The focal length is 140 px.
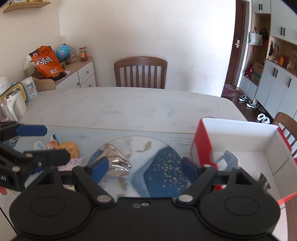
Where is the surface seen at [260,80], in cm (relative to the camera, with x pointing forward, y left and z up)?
(168.7, -199.5, 81.8)

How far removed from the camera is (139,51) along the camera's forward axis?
3.506 ft

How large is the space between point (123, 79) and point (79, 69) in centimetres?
39.7

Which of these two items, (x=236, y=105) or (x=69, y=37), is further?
(x=236, y=105)

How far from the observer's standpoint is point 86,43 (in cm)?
101.9

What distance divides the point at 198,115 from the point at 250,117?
198.7 cm

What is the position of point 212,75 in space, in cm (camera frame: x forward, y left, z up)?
(113.3, -63.3, 48.5)

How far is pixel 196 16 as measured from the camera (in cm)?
80.5

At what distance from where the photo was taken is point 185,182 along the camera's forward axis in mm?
284

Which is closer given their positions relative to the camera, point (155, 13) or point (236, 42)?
point (155, 13)

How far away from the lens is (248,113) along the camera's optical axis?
6.042 feet

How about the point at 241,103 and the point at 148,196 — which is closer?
the point at 148,196

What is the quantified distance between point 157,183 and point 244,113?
88.17 inches

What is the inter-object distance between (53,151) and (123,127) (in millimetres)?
310

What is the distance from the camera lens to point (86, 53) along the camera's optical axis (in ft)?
3.396

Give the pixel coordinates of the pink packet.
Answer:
(73, 163)

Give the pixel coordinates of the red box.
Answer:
[204, 140]

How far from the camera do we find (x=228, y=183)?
0.203ft

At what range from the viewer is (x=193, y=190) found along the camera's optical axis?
0.203 ft
